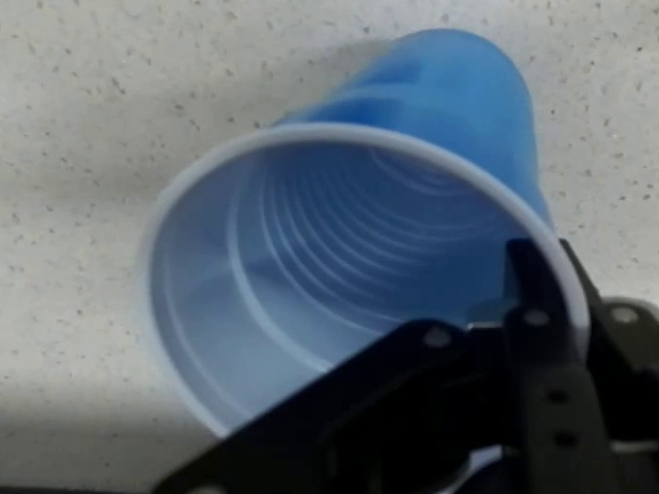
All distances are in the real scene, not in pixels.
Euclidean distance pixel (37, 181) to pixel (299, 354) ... 18.0 centimetres
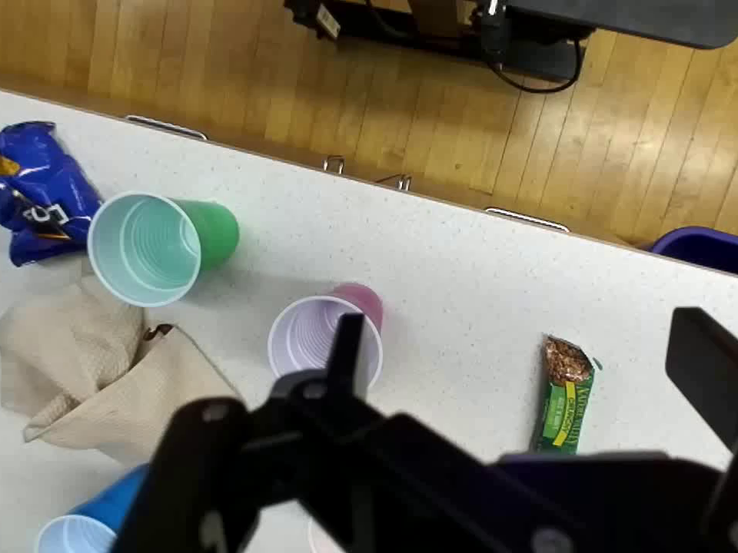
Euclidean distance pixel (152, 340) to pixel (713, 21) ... 62.0 centimetres
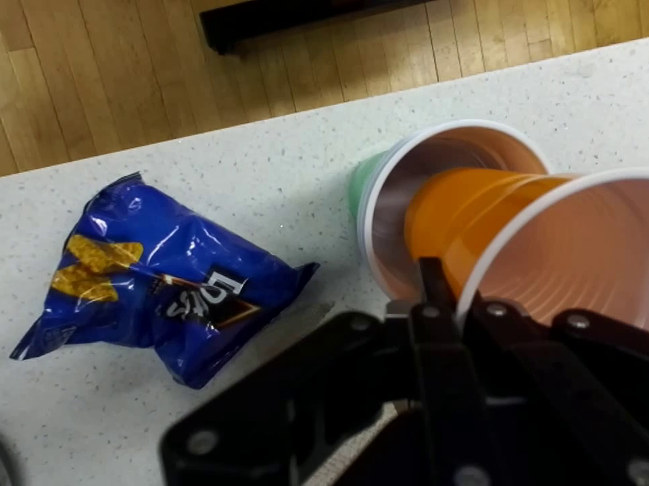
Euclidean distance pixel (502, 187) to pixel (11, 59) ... 128.7 centimetres
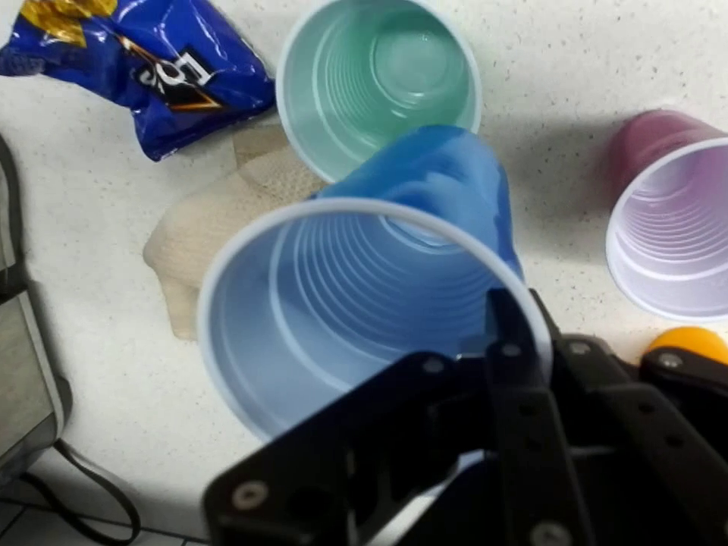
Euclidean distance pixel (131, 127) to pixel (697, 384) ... 40.6 centimetres
